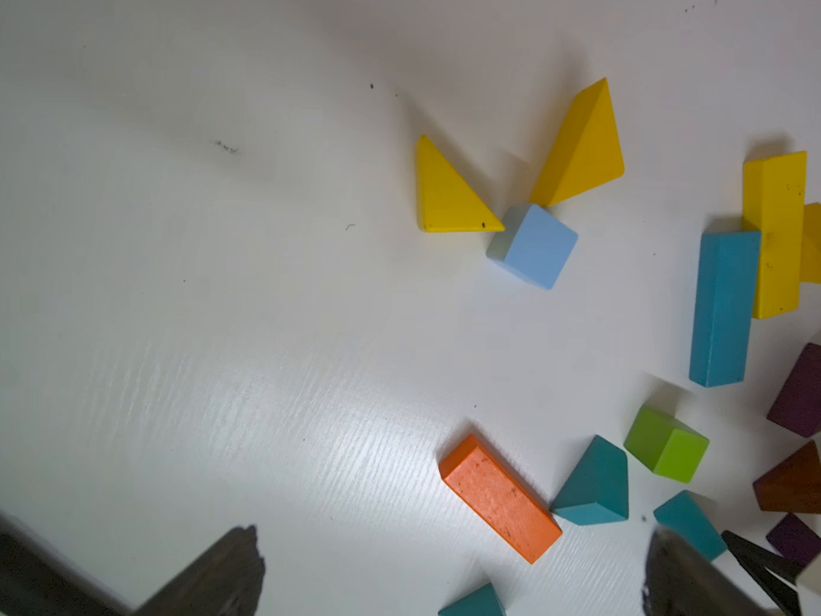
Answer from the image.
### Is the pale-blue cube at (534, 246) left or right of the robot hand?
Right, as far as I can tell.

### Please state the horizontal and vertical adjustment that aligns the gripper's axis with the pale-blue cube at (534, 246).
It's 4.0 cm to the right and 3.4 cm up.

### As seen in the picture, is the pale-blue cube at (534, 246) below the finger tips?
No.

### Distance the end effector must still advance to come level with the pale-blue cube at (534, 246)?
That'd be 12.4 cm.

